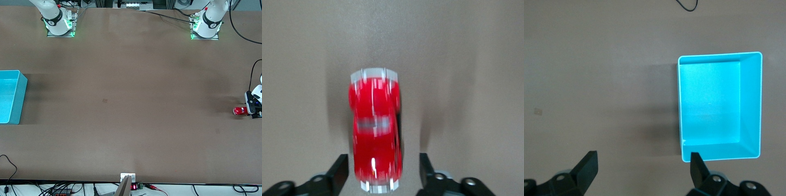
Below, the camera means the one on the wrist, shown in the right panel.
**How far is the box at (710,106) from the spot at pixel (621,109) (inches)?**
Roughly 12.5 inches in a straight line.

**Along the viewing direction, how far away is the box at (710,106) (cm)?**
About 56.5 centimetres from the camera.

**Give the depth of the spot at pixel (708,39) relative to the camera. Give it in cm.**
It's 54.1 centimetres away.

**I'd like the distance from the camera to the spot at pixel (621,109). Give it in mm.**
That's 569 millimetres.

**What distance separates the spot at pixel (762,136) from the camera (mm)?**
It's about 579 millimetres away.

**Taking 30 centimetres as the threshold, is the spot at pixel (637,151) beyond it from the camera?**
yes

